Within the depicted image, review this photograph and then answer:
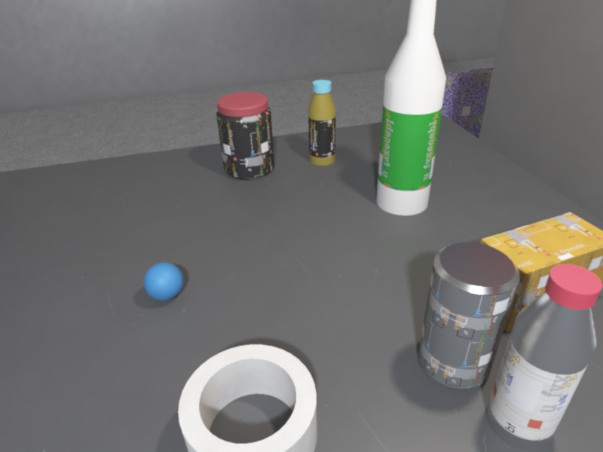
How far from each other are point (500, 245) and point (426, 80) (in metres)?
0.221

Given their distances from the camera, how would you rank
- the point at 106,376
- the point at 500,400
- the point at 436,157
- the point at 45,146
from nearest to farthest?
the point at 500,400 → the point at 106,376 → the point at 436,157 → the point at 45,146

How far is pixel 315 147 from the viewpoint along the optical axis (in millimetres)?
777

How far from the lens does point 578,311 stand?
0.295 meters

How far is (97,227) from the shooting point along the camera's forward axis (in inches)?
25.63

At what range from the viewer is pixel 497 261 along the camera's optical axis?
1.210 ft

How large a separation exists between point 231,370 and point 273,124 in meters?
2.286

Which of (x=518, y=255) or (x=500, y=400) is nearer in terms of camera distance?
(x=500, y=400)

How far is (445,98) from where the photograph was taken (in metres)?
1.801

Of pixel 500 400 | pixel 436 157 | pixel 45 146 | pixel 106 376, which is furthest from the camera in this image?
pixel 45 146

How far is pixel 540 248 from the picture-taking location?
0.452 meters

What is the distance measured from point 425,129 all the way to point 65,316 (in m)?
0.482

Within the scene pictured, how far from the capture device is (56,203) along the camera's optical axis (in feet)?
2.340

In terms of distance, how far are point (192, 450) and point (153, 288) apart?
0.208m

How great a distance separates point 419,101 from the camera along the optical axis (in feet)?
1.836

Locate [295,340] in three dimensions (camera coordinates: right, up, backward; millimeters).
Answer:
(-6, -117, -466)

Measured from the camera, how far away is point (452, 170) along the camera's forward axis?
0.762m

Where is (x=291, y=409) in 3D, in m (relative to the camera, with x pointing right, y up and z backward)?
(-0.009, -0.161, -0.400)

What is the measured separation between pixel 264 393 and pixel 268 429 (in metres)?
0.034

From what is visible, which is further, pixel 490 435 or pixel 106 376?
pixel 106 376

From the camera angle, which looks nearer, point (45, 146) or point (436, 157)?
point (436, 157)

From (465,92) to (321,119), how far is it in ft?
4.203

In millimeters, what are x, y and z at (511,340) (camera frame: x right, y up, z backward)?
(155, -84, -336)
